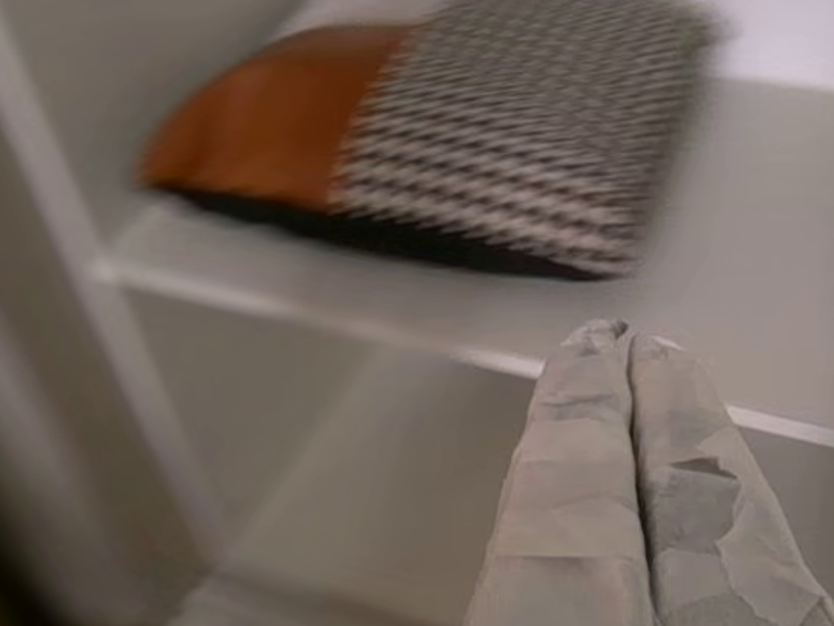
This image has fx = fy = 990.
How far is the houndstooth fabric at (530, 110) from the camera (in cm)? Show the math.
True size ≈ 23.9 cm
Opposite edges: (387, 74), (672, 146)
Size in pixels = sqrt((672 - 387)^2 + (146 - 74)^2) = 294 px
Distance from the camera = focal length * true size / size in pixels = 990 * 23.9 / 294 = 80.5 cm
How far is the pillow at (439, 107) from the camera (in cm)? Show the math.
True size ≈ 36.7 cm
Opposite edges: (228, 71), (673, 147)
Size in pixels = sqrt((673 - 228)^2 + (147 - 71)^2) = 451 px
Distance from the camera = focal length * true size / size in pixels = 990 * 36.7 / 451 = 80.6 cm
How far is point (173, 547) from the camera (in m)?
1.057
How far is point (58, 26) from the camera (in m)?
0.766
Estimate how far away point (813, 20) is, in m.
0.896
